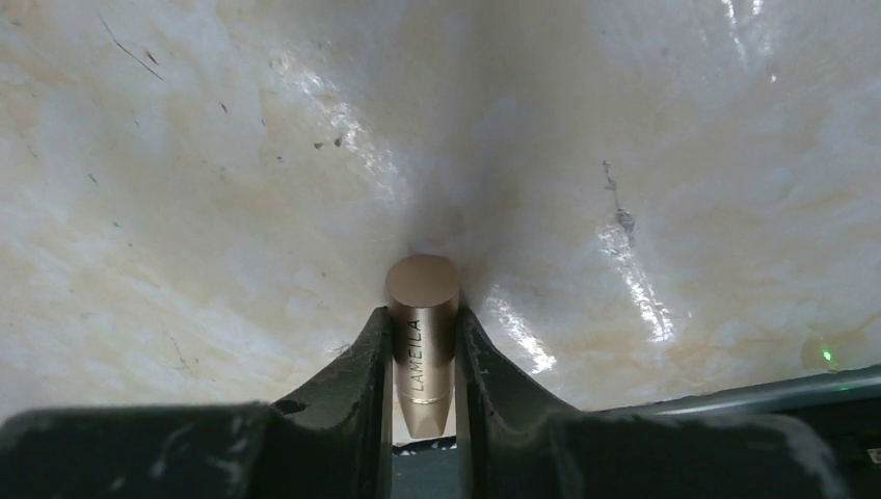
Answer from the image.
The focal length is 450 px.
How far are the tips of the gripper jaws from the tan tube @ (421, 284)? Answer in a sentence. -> Distance from the claw tips to the tan tube @ (421, 284) is estimated at 2.4 centimetres.
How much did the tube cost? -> The photo doesn't show what the tube cost.
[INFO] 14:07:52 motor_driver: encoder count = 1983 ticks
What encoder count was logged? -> The logged encoder count was 1983 ticks.
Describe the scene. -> A dark two-fingered gripper holds a small gold-tan tube with lettering on its side. Behind it is a glossy, marbled cream and grey surface with scuffs, dark specks and bright reflections. A dark edge with a shiny rim and a small green light shows at the lower right.
